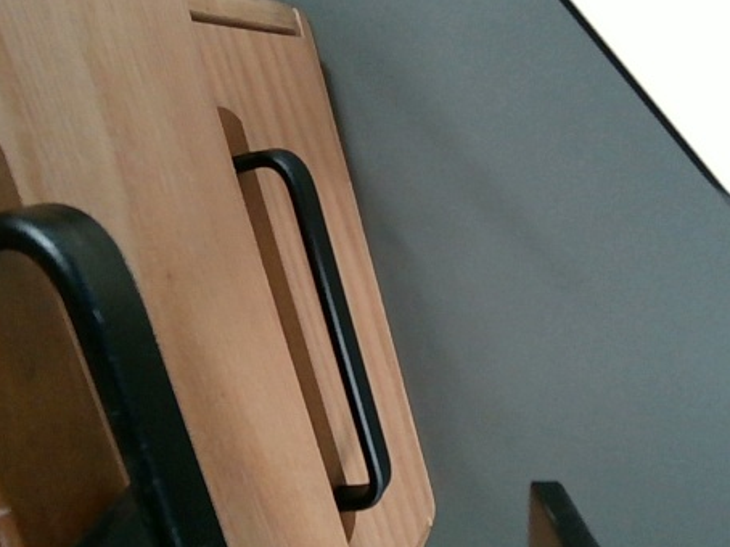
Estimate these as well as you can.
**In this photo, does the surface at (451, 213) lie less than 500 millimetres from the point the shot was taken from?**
Yes.

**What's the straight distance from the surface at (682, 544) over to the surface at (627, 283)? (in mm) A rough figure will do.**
~170 millimetres.

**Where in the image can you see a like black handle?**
(348, 354)

